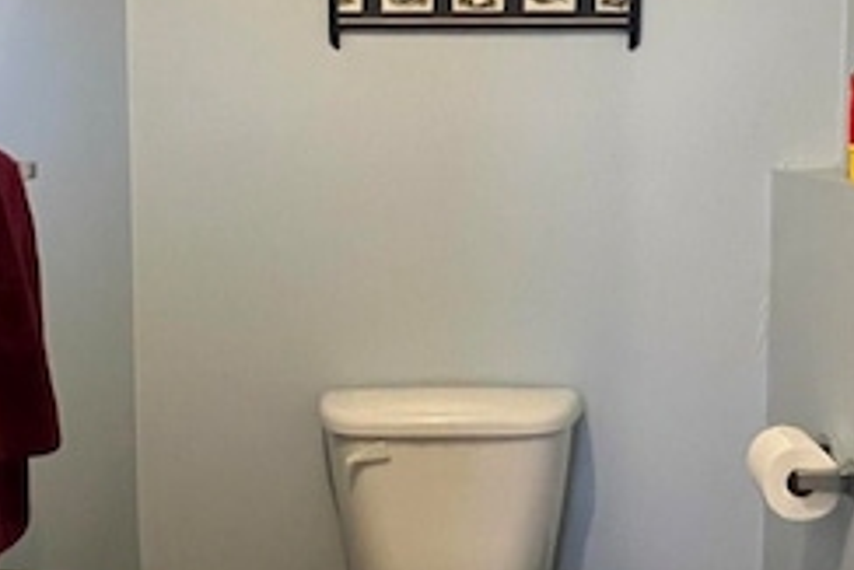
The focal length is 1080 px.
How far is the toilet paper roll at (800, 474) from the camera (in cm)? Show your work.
Edge pixels: (748, 474), (853, 474)
True size: about 15.9 cm
Apparent size = 853 - 748 = 105 px
Distance from the camera = focal length * true size / apparent size = 1080 * 15.9 / 105 = 163.5 cm
